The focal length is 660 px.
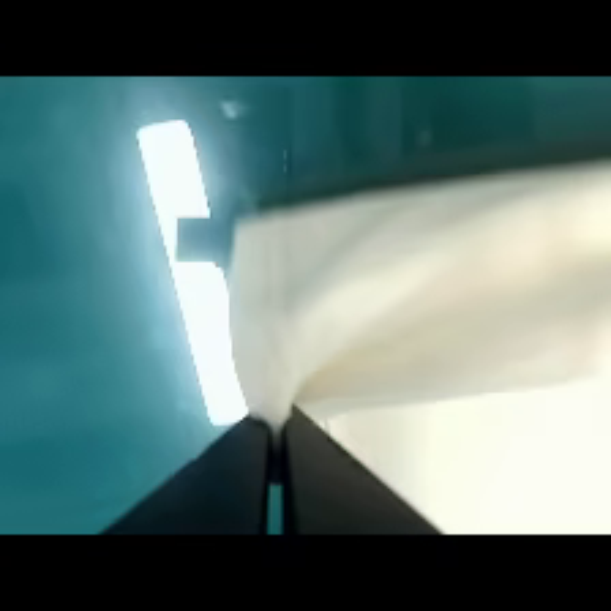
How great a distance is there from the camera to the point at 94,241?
0.283 metres

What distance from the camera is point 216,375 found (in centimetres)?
29.9

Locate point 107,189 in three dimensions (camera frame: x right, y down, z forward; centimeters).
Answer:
(-7.5, -5.4, 27.8)

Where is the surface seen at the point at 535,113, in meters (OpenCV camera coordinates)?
(0.104, -0.084, 0.271)

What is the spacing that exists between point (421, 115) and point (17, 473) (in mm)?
245

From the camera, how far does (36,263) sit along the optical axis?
0.285m

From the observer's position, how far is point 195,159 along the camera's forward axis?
0.275m

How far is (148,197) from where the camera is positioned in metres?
0.279

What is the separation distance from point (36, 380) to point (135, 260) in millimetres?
73

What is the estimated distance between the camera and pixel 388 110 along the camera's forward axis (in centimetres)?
27.0

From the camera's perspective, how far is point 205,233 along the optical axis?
28.2 centimetres

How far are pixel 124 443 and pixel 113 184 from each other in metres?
0.120

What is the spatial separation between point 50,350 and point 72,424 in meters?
0.037

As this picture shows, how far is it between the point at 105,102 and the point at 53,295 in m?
0.086

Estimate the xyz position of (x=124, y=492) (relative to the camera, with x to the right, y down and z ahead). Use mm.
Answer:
(-77, 85, 314)

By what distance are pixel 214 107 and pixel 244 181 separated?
32 millimetres

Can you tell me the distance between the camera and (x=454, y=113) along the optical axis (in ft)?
0.887

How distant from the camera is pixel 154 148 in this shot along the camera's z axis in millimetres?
274
